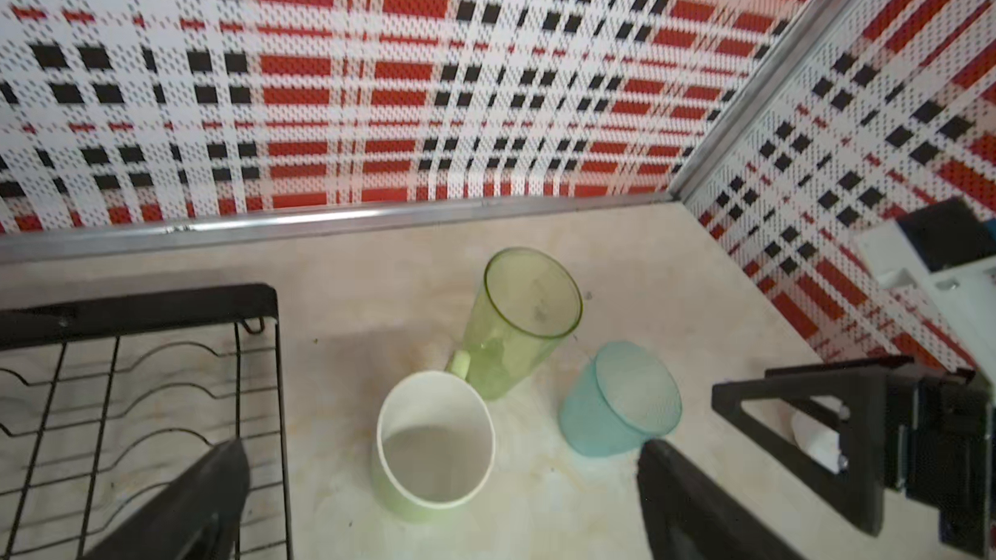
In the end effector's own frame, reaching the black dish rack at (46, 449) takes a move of 28 centimetres to the left, 18 centimetres down and 13 centimetres forward.
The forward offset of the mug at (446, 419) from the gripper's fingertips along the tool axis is 18 centimetres.
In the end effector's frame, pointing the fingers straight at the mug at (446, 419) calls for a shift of 1 centimetre to the right and 20 centimetres down.
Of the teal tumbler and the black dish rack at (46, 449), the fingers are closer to the teal tumbler.
